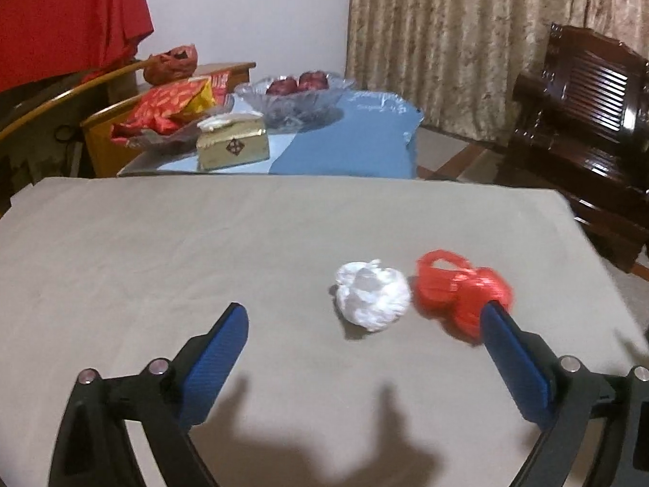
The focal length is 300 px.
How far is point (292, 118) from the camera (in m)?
0.560
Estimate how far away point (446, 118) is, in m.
2.020
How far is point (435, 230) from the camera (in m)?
0.327
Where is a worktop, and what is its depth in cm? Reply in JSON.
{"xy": [172, 239], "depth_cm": 29.5}
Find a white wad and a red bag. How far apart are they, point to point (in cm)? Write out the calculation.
White wad: at (373, 295), depth ≈ 20.4 cm
Red bag: at (460, 289), depth ≈ 21.0 cm
Offset across the image ≈ 6.7 cm
Depth offset = 21.0 - 20.4 = 0.6 cm
Distance = sqrt(offset across the image^2 + depth offset^2) = sqrt(6.7^2 + 0.6^2) = 6.7 cm
